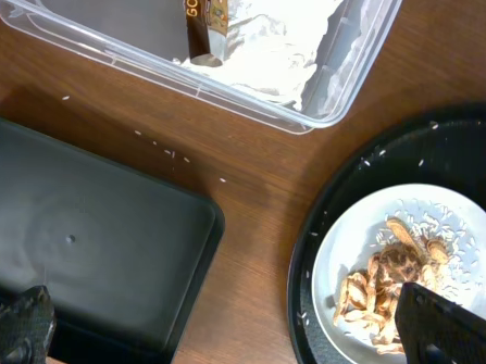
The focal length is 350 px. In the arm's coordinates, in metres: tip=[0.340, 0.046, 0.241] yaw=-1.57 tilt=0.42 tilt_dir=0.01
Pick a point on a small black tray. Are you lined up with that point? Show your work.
Small black tray: at (27, 214)
Where the gripper would land: (228, 204)
Gap right in the picture: about -0.198 m
Gap up in the picture: about -0.012 m
Picture right, in the arm's axes = (cos(yaw), sin(yaw)) = (cos(-1.57), sin(-1.57)) = (0.001, -1.000)
Picture up, in the arm's axes = (-sin(yaw), cos(yaw)) = (1.000, 0.001)
Move = gap right * picture right + gap up * picture up = -0.198 * (0.001, -1.000) + (-0.012) * (1.000, 0.001) = (-0.012, 0.198) m
New position = tip + move = (0.340, 0.046) + (-0.012, 0.198) = (0.328, 0.244) m
Length of the move = sqrt((-0.012)^2 + 0.198^2) = 0.198 m
Lined up (within 0.02 m)? 0.198 >= 0.02, so no
